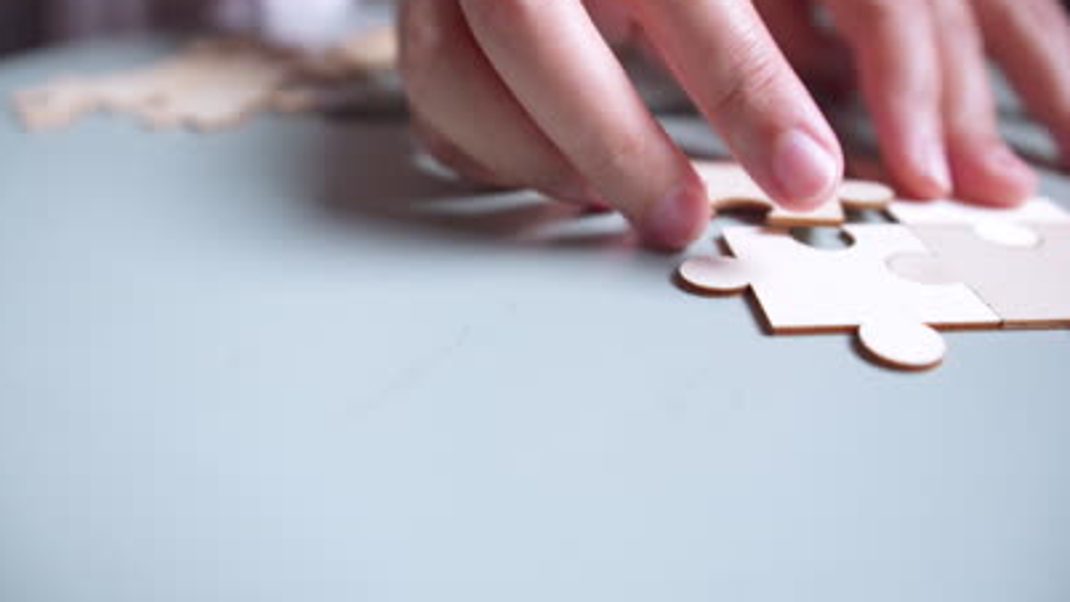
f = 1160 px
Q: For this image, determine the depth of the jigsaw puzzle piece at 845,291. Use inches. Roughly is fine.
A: Looks like 7 inches.
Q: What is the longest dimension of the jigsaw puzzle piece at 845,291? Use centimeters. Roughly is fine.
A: It's 5 centimeters long.
